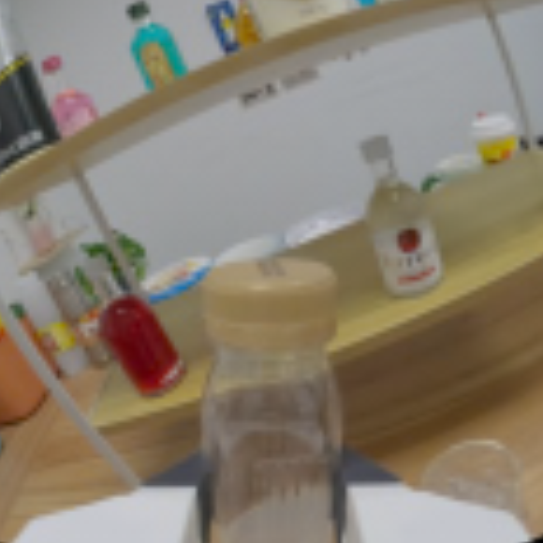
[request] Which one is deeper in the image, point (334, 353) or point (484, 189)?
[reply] point (484, 189)
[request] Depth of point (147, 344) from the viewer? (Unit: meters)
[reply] about 0.250 metres
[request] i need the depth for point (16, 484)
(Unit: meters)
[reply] about 0.456 metres
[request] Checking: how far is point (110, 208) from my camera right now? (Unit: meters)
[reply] about 2.016 metres
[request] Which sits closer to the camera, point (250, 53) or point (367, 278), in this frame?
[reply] point (250, 53)
